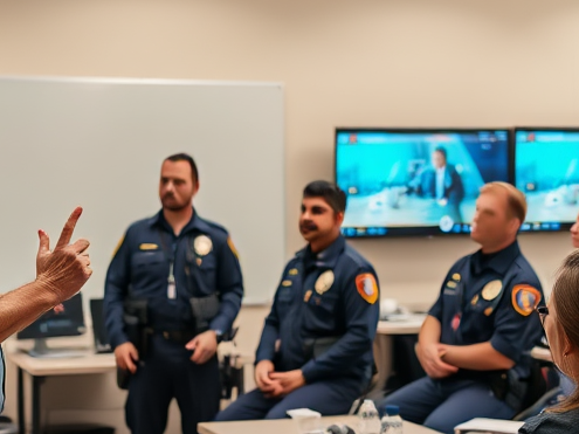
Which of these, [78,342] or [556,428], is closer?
[556,428]

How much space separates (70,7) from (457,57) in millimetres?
2375

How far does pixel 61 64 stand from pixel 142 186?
79 centimetres

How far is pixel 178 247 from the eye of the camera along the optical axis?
4969 millimetres

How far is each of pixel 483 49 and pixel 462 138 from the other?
0.60 meters

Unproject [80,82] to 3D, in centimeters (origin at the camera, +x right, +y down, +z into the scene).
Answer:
(-113, -72, 584)

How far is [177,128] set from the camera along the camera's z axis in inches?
237

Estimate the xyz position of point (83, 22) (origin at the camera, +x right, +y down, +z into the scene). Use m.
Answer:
(-1.12, -1.05, 5.87)

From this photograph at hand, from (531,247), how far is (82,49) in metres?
3.04

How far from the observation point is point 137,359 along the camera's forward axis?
4848mm

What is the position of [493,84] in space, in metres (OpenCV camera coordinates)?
(1.24, -0.81, 6.80)

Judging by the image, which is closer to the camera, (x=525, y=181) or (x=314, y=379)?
(x=314, y=379)

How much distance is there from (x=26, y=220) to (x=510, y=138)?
2.94m

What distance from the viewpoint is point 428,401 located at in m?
4.53

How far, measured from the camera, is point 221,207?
6139mm

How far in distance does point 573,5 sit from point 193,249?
3.35 m

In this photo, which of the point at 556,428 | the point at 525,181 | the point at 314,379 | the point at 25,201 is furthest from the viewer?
the point at 525,181

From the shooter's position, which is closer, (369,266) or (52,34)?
(369,266)

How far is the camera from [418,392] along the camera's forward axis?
4.57 meters

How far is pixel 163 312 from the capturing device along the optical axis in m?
4.88

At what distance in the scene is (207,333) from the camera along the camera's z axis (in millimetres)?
4820

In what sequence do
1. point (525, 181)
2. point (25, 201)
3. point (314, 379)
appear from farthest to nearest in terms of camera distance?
point (525, 181)
point (25, 201)
point (314, 379)

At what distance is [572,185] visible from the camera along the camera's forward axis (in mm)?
6906
